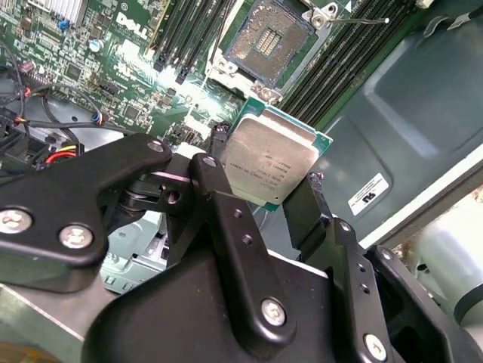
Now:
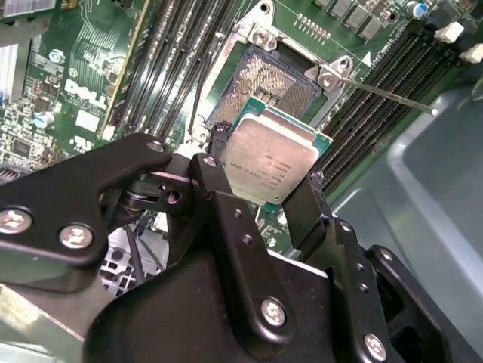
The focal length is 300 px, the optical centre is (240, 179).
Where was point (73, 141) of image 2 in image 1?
[116, 67]
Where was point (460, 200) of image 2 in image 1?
[410, 103]
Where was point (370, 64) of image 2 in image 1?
[350, 11]
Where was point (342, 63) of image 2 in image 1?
[330, 8]
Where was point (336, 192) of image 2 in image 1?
[323, 121]
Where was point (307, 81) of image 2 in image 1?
[303, 21]
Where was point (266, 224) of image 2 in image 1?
hidden
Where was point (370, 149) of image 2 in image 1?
[349, 83]
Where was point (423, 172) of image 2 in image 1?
[387, 94]
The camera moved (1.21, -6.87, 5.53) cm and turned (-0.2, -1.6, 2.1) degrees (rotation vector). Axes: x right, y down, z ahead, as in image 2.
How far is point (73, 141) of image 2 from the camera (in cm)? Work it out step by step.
Match in image 1: (116, 67)
Lens distortion: small
Corrected for the turn = (116, 67) rotated by (0.2, 1.6, -2.1) degrees = (122, 71)
Disparity in y = 71 - 141 = -70 px
Pixels from centre = 71 - 179 = -108 px
Depth = (focal length * move down - pixels from centre * move ahead) / disparity = (300 * (-6.87) - (-108) * 5.53) / (-70) = (-2061 - (-597.24)) / (-70) = -1463.76 / (-70) = 20.9 cm
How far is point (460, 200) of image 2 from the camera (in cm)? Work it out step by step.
Match in image 1: (410, 103)
Lens distortion: small
Corrected for the turn = (410, 103) rotated by (0.2, 1.6, -2.1) degrees = (418, 94)
Disparity in y = 94 - 200 = -106 px
Pixels from centre = 94 - 179 = -85 px
Depth = (focal length * move down - pixels from centre * move ahead) / disparity = (300 * (-6.87) - (-85) * 5.53) / (-106) = (-2061 - (-470.05)) / (-106) = -1590.95 / (-106) = 15.0 cm
